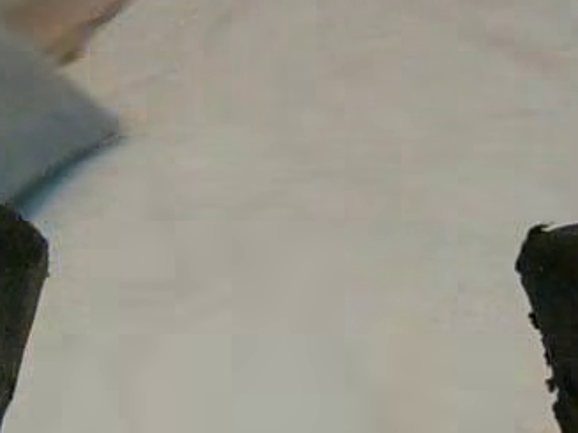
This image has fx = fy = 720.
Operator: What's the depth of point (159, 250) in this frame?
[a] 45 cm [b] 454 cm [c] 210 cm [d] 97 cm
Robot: a
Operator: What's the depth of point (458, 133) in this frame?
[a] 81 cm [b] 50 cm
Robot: b
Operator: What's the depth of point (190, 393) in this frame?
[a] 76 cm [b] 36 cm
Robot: b
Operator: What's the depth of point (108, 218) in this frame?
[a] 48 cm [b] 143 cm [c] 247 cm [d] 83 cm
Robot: a
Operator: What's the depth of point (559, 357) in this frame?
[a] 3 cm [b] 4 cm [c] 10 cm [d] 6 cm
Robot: c
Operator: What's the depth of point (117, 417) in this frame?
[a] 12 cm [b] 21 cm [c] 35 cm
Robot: c
